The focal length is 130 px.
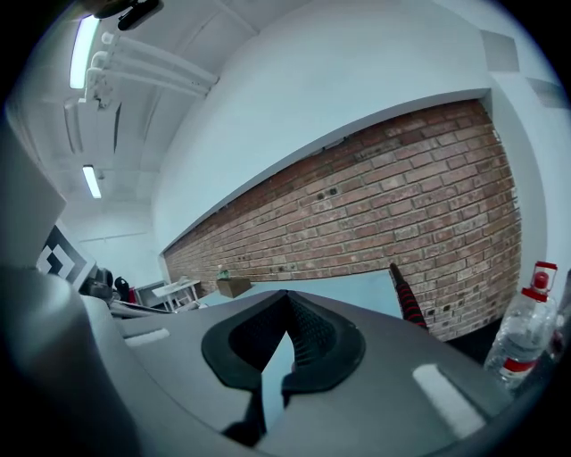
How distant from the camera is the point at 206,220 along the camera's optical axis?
1311 mm

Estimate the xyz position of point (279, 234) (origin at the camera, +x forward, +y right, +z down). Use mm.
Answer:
(841, -49, 47)

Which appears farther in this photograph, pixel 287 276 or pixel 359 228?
pixel 287 276

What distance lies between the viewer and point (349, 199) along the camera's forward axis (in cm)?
61.3

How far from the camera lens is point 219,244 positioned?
1223 millimetres

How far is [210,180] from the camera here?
97.3cm

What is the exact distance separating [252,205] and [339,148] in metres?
0.666

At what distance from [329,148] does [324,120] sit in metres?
0.156

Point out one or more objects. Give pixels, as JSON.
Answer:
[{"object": "red cap", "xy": [541, 280]}]

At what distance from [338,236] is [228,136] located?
3.264 feet

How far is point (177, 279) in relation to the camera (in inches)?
93.21

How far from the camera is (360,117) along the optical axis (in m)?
0.418

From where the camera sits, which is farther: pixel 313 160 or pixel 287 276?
pixel 287 276

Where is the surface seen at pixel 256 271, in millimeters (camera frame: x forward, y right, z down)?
(988, -238, 346)

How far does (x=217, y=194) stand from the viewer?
0.932 metres

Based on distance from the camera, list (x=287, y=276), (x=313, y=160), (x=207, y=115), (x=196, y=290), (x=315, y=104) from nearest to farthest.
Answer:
(x=315, y=104), (x=313, y=160), (x=287, y=276), (x=207, y=115), (x=196, y=290)

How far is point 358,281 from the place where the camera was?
21.57 inches

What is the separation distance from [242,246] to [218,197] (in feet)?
1.393
